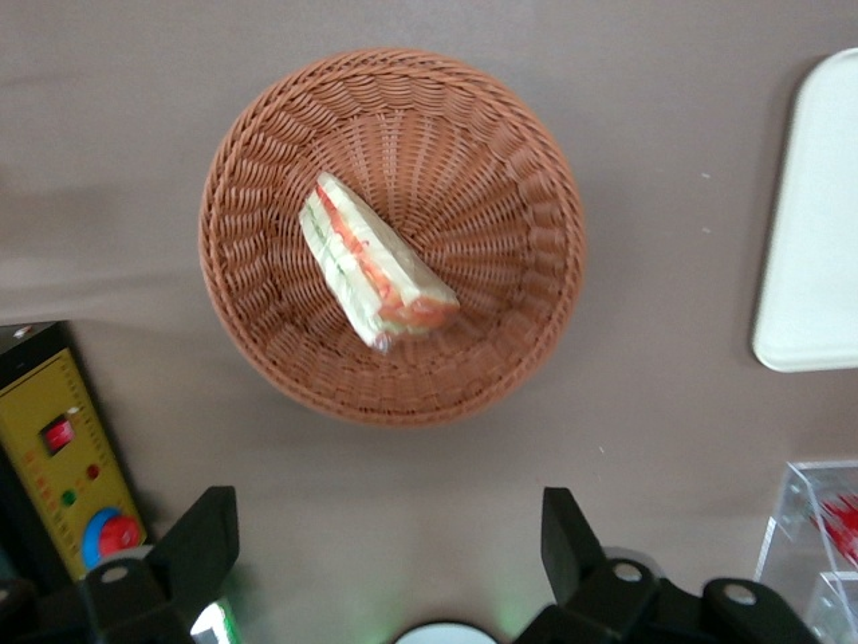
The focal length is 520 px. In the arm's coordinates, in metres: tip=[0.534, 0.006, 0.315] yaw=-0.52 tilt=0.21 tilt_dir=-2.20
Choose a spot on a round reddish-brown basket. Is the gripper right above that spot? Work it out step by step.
Round reddish-brown basket: pixel (431, 140)
Spot straight below the gripper: (418, 304)
Error right in the image ≈ 0.007 m
Error up in the image ≈ 0.098 m
Image right, in the arm's axes = (cos(yaw), sin(yaw)) = (cos(-0.52), sin(-0.52)) = (0.868, -0.497)
Image up, in the arm's axes = (-sin(yaw), cos(yaw)) = (0.497, 0.868)
Move = error right * image right + error up * image up = 0.007 * (0.868, -0.497) + 0.098 * (0.497, 0.868) = (0.055, 0.082) m
Target = tip + move = (0.534, 0.006) + (0.055, 0.082) = (0.589, 0.088) m
Length of the move = sqrt(0.055^2 + 0.082^2) = 0.099 m
Lined up (within 0.02 m)? 0.099 >= 0.02, so no
